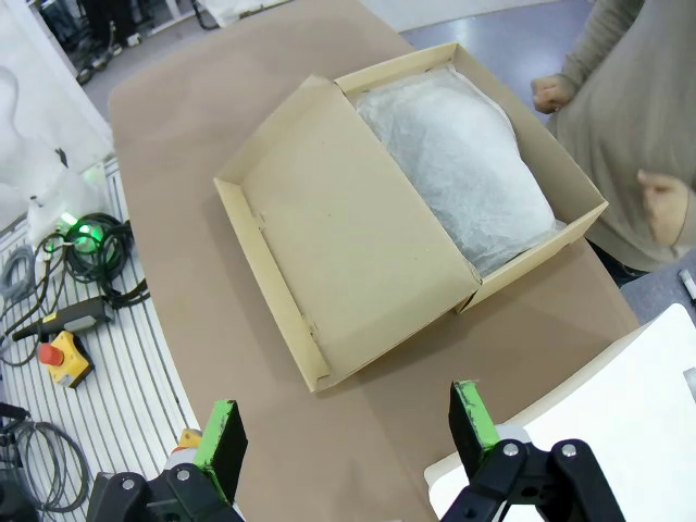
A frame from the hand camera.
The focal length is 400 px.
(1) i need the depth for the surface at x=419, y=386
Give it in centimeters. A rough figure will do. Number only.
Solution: 44
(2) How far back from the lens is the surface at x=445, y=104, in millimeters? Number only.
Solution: 450
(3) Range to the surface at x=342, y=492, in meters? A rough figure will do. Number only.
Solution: 0.41
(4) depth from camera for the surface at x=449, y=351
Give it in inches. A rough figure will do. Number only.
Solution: 17
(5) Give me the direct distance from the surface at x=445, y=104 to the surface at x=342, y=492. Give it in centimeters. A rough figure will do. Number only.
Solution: 48
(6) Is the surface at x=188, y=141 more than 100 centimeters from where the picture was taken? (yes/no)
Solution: No
